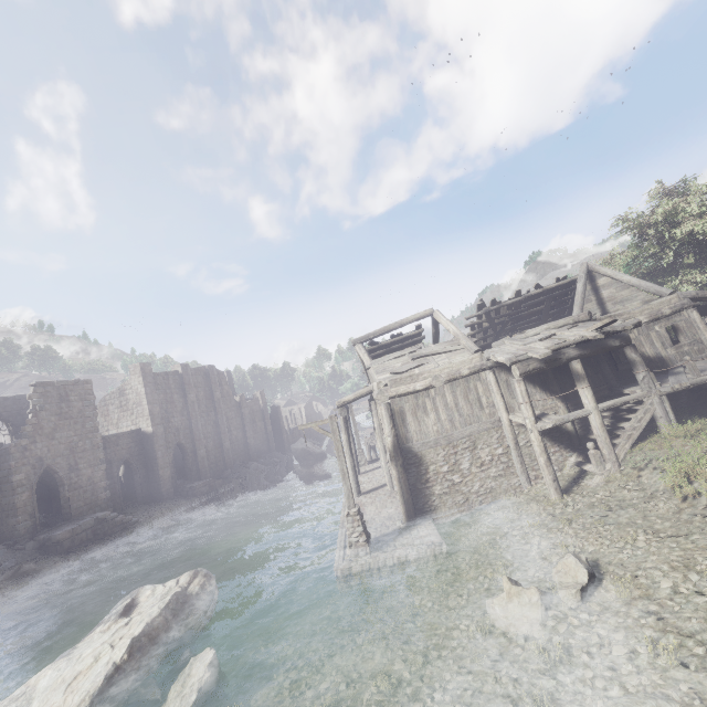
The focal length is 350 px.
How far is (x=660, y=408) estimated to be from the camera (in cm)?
1295

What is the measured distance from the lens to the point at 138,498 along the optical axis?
30.8 m

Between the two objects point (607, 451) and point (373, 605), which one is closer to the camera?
point (373, 605)

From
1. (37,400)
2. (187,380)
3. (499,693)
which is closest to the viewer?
(499,693)

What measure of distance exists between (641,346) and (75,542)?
33.0m

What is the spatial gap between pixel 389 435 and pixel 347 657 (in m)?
7.73

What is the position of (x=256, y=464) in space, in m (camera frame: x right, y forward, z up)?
(-11.45, 41.88, -13.15)

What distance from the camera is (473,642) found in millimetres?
7762

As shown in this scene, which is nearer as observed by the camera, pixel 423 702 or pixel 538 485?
pixel 423 702

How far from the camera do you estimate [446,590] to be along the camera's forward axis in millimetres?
10086

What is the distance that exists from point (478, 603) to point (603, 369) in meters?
11.6

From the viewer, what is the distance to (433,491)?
15.0 metres

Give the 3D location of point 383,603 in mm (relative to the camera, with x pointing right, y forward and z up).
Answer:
(904, 10523, -7449)

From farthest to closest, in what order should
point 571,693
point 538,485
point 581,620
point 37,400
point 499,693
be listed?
point 37,400 → point 538,485 → point 581,620 → point 499,693 → point 571,693

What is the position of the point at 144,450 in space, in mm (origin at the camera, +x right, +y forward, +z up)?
(-19117, 32281, -8827)

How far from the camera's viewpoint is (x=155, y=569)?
18375 mm

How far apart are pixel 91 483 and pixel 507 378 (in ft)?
96.2

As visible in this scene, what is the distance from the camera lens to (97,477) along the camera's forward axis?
26.6 m

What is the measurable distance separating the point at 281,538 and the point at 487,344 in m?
17.2

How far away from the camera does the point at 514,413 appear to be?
15.4 metres

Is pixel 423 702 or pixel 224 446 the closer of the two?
pixel 423 702

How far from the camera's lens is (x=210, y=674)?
8.29 metres

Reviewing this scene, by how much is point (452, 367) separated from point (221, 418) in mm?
33395
